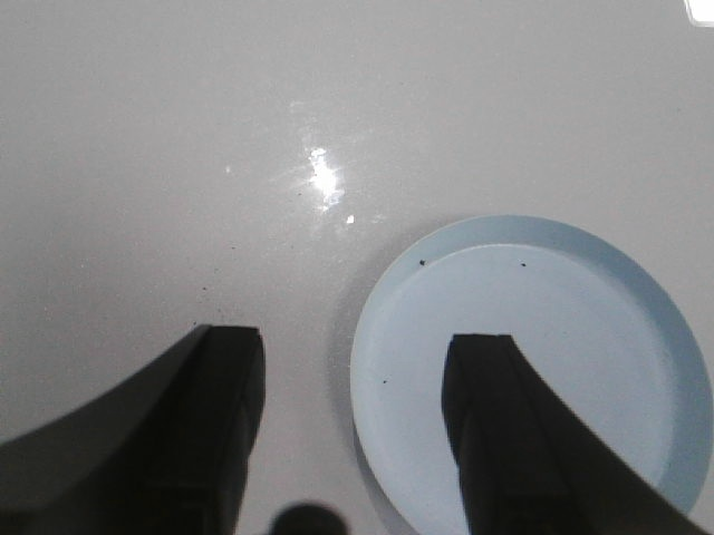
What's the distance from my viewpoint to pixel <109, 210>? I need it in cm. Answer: 33.9
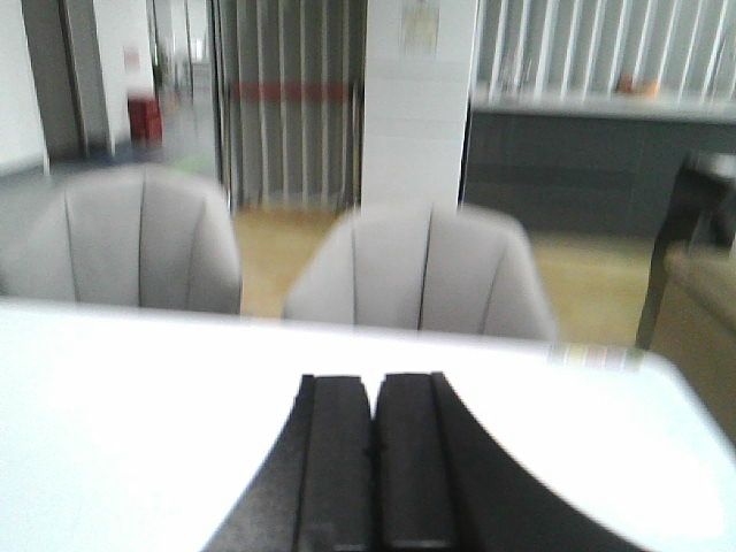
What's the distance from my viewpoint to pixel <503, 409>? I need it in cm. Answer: 75.7
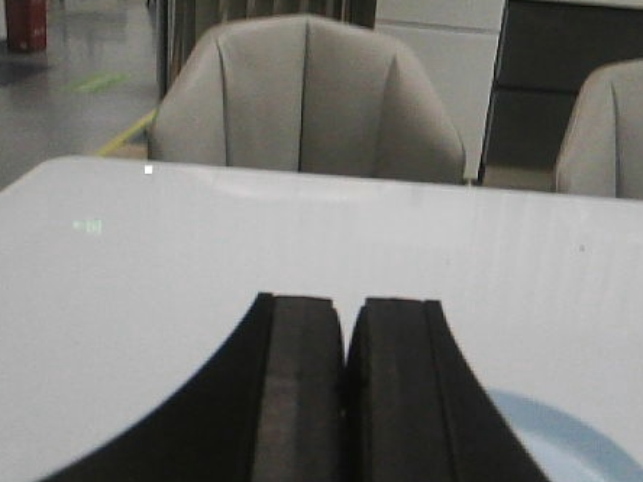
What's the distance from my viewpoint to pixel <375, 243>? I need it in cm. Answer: 70.0
